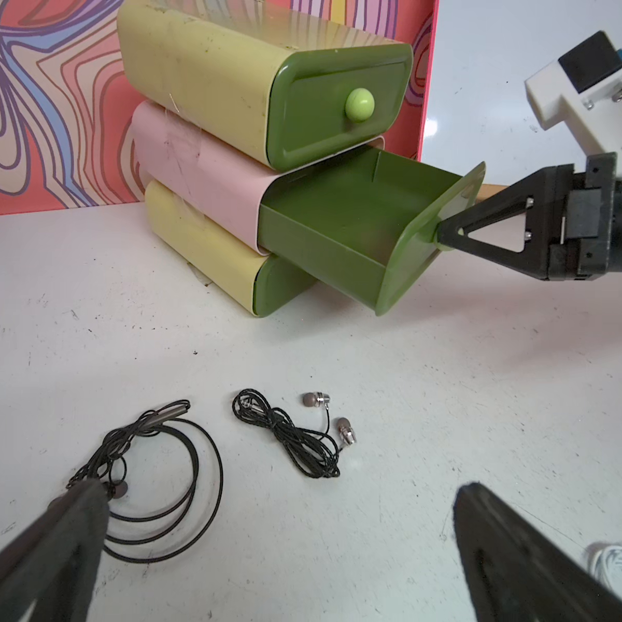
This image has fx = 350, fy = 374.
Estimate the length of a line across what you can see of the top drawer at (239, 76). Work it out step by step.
Real size ≈ 26.1 cm
Opposite edges: (120, 41), (392, 122)
Apparent size = sqrt((392 - 120)^2 + (122 - 41)^2) = 284 px
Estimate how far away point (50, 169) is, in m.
0.479
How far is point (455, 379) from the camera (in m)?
0.345
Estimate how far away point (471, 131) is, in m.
0.537
